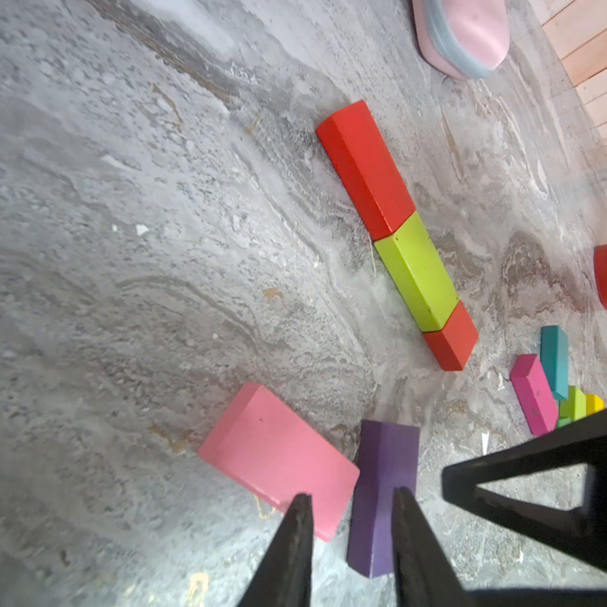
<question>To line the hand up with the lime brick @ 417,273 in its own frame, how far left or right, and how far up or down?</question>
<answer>0.035 m right and 0.021 m up</answer>
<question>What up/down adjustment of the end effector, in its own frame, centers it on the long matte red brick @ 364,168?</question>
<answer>0.071 m up</answer>
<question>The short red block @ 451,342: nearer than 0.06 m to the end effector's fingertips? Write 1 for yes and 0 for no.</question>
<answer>0</answer>
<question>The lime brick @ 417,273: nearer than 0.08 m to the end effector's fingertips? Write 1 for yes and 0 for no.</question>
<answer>0</answer>
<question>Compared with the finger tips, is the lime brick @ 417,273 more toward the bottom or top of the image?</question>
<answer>top</answer>
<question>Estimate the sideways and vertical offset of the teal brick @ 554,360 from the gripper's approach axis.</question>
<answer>0.182 m right and 0.088 m down</answer>
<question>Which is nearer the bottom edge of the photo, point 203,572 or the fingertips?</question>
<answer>point 203,572</answer>
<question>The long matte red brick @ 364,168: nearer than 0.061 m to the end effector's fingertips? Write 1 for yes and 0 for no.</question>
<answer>0</answer>
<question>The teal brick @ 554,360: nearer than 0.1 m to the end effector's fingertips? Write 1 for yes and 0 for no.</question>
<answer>0</answer>
